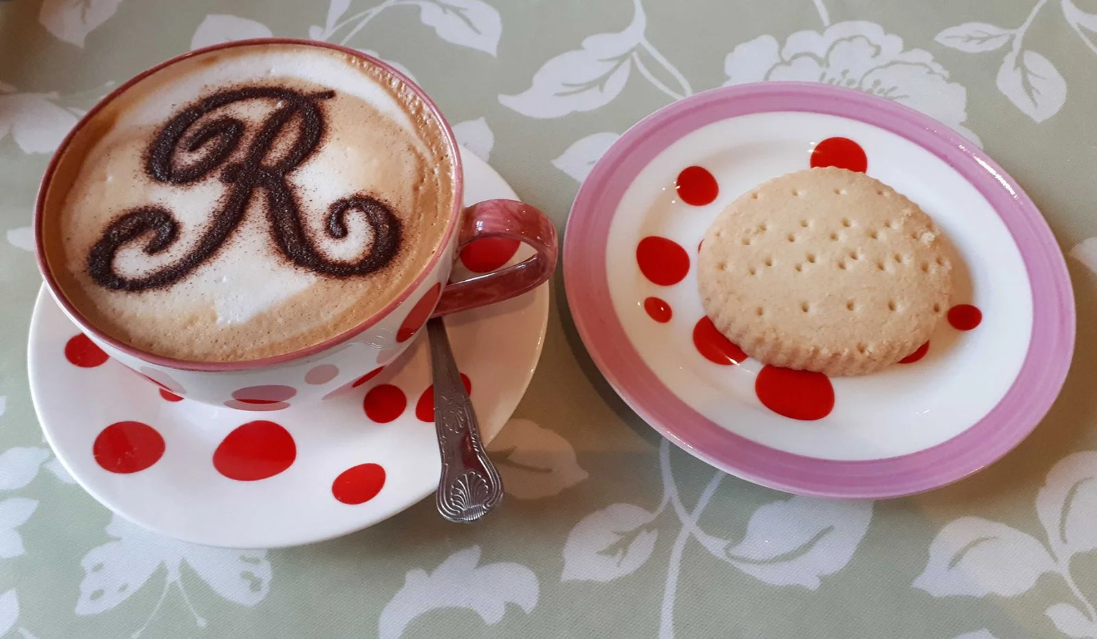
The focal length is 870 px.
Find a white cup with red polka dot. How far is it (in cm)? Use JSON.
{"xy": [345, 345], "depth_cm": 21.6}
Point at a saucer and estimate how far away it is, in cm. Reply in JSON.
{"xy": [279, 445], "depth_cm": 24.9}
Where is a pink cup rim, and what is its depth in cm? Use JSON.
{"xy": [263, 359], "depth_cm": 20.7}
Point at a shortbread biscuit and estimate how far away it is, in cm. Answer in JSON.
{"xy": [825, 273], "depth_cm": 27.9}
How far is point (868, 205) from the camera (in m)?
0.29
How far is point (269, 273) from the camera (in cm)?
22.7
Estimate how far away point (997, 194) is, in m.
0.29
